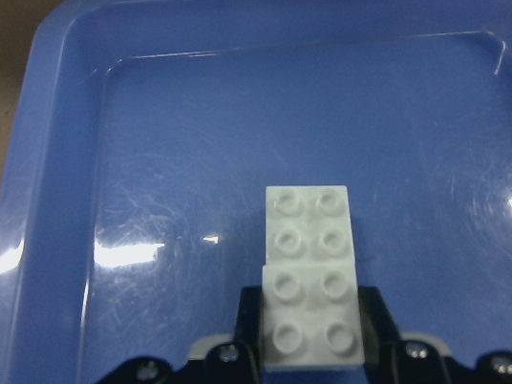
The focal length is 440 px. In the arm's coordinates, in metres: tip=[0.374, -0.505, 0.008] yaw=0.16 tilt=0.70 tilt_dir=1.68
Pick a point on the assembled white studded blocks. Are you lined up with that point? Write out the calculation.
Assembled white studded blocks: pixel (307, 231)
Going straight down, the gripper lands at: (310, 317)
Error right in the picture ~ 0.000 m
Error up in the picture ~ 0.028 m
Picture right, in the arm's axes = (cos(yaw), sin(yaw)) = (cos(0.16), sin(0.16)) = (0.987, 0.159)
Picture up, in the arm's axes = (-sin(yaw), cos(yaw)) = (-0.159, 0.987)
Move = error right * picture right + error up * picture up = 0.000 * (0.987, 0.159) + 0.028 * (-0.159, 0.987) = (-0.004, 0.028) m
Goal = tip + move = (0.374, -0.505) + (-0.004, 0.028) = (0.370, -0.477) m
Length of the move = sqrt((-0.004)**2 + 0.028**2) = 0.028 m
Lined up (within 0.02 m)? 0.028 >= 0.02, so no
